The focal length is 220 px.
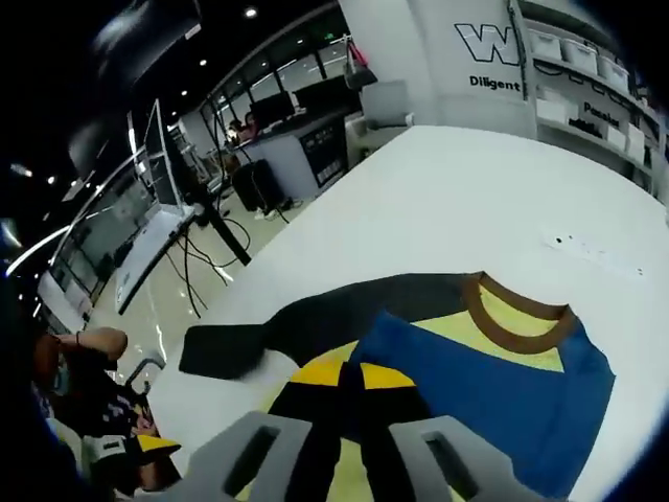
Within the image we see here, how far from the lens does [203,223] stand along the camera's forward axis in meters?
2.71

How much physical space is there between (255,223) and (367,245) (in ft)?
6.79

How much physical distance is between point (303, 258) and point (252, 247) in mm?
1656

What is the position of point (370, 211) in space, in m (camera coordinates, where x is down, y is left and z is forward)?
(-0.090, -0.042, 0.389)

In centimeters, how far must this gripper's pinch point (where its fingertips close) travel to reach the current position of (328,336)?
11.2

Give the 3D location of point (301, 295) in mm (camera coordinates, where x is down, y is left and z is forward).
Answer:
(46, 62, 295)

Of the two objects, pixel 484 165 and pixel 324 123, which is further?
pixel 324 123

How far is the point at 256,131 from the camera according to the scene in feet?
6.89

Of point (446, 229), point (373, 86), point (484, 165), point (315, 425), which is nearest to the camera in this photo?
point (315, 425)

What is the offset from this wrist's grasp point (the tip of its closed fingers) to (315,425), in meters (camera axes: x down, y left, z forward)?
(-0.003, 0.021, -0.072)

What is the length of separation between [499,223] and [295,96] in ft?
12.53

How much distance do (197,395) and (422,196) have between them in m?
0.50

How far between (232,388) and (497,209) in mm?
477

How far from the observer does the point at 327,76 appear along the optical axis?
7.876 ft

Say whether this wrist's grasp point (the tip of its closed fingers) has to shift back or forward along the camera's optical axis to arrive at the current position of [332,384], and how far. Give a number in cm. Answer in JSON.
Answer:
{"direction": "back", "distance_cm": 4.6}

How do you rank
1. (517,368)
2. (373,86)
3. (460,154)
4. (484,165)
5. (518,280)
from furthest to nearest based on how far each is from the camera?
(373,86), (460,154), (484,165), (518,280), (517,368)

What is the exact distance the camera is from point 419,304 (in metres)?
0.23

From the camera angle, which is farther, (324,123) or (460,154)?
(324,123)

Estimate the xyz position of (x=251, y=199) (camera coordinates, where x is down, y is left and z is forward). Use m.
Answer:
(-0.659, 1.009, 2.111)

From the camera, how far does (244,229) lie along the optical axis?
213.1cm

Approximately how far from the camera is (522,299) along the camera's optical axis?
0.609 ft

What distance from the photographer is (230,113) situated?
12.302ft

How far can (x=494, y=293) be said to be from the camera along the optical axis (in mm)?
205

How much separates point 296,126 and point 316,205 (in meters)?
1.75

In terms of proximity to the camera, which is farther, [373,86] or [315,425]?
[373,86]

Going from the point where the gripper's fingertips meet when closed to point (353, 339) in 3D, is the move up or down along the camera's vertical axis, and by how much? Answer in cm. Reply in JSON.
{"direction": "down", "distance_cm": 2.7}

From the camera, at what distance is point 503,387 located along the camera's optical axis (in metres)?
0.13
